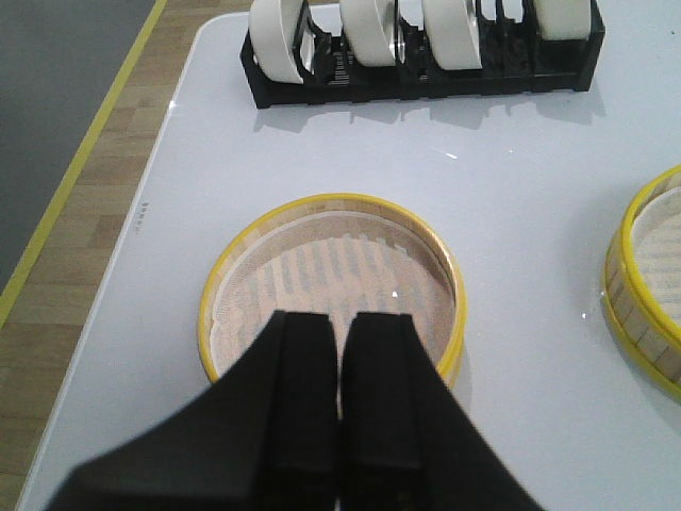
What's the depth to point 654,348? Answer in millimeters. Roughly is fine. 393 millimetres
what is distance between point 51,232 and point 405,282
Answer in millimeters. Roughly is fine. 1762 millimetres
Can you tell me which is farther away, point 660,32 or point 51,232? Point 51,232
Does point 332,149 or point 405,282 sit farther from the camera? Point 332,149
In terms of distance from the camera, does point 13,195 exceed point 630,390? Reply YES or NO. YES
